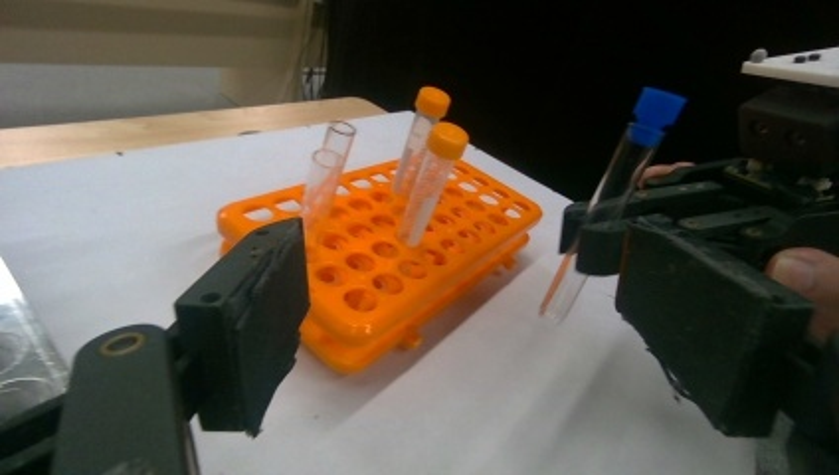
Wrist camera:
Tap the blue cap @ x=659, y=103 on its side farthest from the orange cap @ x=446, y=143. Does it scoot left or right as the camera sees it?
Left
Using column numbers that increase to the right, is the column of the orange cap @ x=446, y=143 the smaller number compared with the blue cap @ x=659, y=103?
Yes
